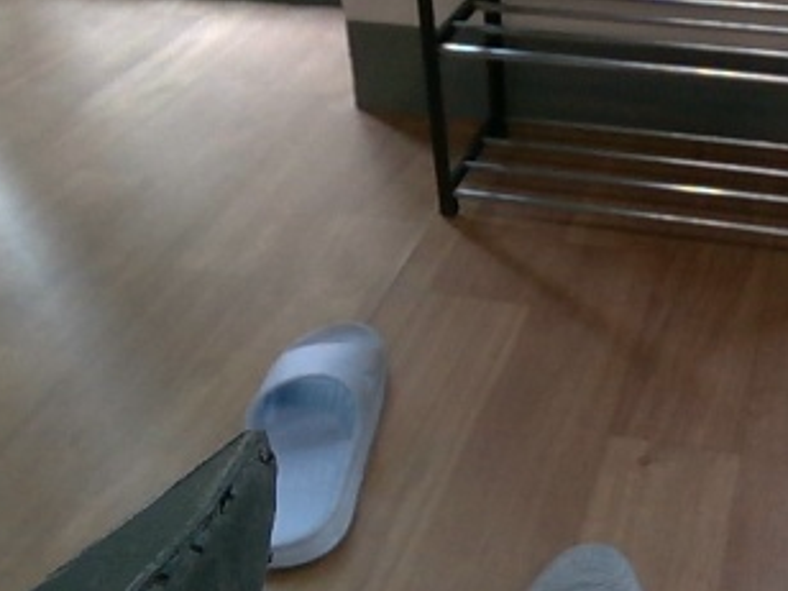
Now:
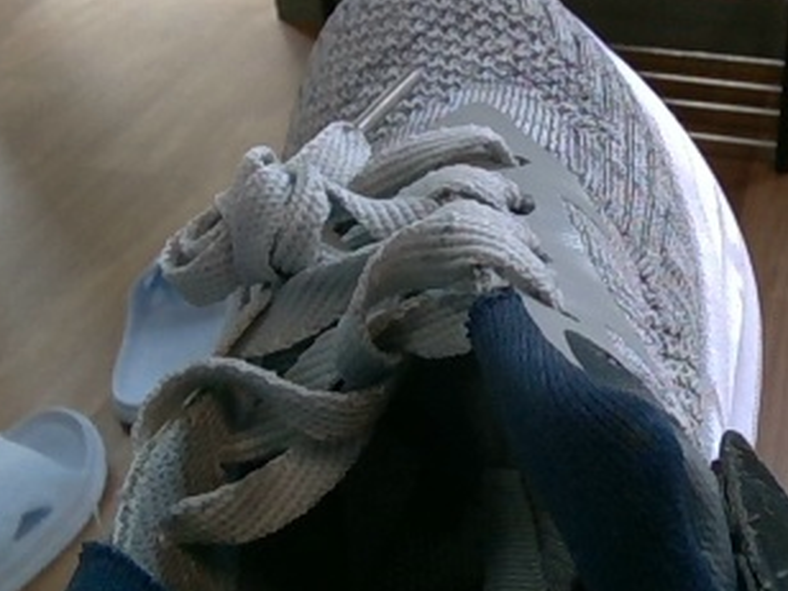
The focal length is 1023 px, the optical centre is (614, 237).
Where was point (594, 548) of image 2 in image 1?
on the gripper
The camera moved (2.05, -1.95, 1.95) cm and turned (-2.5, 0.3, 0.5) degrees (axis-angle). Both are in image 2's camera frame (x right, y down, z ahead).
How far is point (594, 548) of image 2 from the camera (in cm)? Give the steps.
In image 1: it moves with the camera, so can't triangulate
Depth by eye ≈ 7.1 cm
